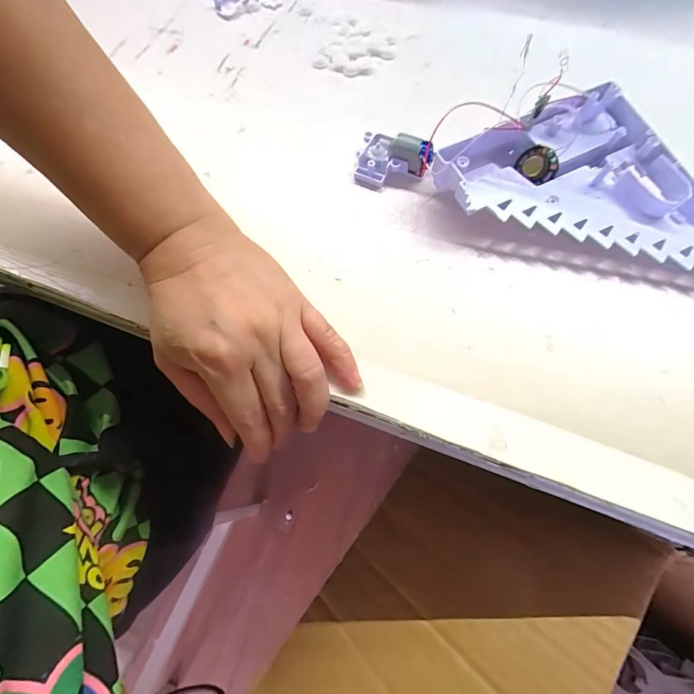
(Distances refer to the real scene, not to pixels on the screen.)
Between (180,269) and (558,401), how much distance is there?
0.208 meters

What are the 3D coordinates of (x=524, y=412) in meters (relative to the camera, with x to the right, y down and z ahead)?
(0.093, 0.034, 0.196)

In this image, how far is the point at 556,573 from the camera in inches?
9.00

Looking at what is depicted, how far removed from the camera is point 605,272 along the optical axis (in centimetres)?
22.6

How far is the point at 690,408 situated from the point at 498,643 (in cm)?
17.1

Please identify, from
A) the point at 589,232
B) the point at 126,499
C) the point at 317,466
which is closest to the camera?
the point at 589,232

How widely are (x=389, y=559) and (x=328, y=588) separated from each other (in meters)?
0.058

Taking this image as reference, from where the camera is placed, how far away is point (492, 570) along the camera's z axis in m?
0.250

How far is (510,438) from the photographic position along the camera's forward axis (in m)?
0.192

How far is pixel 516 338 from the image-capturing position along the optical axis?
210 millimetres

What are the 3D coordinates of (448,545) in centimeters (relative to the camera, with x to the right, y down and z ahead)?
(7.5, 14.6, 27.6)

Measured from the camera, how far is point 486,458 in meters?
0.191

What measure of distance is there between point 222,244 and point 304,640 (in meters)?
0.293

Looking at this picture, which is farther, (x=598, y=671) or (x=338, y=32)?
(x=338, y=32)

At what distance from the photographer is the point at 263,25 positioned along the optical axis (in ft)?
1.093

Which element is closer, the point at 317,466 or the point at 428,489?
the point at 428,489

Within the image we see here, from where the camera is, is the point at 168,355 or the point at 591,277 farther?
the point at 591,277

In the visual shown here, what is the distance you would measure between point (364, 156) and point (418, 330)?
13.1 cm

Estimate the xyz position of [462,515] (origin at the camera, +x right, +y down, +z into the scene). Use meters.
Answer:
(0.088, 0.128, 0.284)

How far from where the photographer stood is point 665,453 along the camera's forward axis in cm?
18.4

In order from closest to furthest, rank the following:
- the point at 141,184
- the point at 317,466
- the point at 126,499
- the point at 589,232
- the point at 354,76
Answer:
the point at 141,184, the point at 589,232, the point at 126,499, the point at 354,76, the point at 317,466

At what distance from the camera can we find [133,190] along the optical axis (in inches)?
7.17
